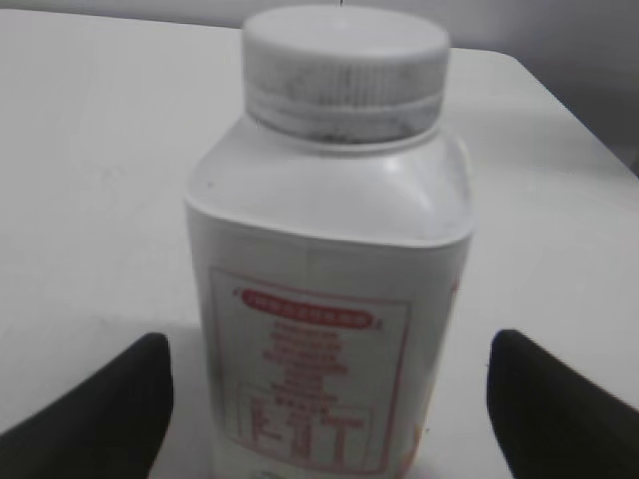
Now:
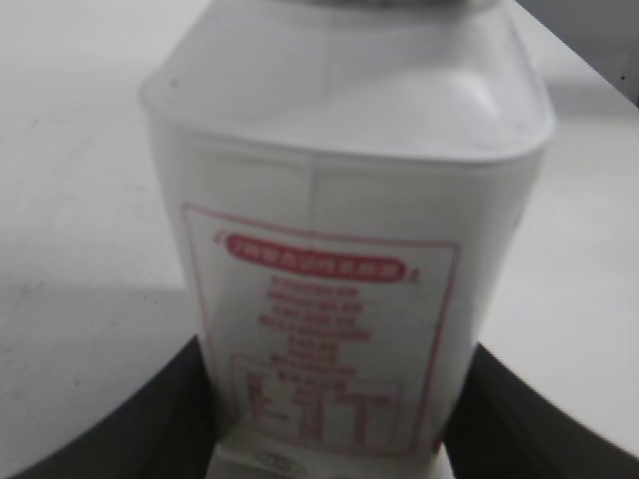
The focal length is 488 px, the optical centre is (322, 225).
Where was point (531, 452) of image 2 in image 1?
on the gripper
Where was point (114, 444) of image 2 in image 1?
on the gripper
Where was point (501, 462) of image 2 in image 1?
on the gripper
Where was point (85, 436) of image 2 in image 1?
on the gripper
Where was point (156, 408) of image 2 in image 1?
on the gripper
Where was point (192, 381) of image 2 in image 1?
on the gripper
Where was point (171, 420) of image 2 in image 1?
on the gripper
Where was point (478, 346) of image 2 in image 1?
on the gripper
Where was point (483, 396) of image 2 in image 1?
on the gripper
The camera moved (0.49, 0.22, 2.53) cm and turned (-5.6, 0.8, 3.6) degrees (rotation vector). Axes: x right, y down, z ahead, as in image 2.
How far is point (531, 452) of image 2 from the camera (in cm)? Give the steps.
In image 1: it moves with the camera, so can't triangulate
Depth ≈ 7.2 cm
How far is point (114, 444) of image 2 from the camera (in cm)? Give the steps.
In image 1: it moves with the camera, so can't triangulate
Depth ≈ 7.4 cm
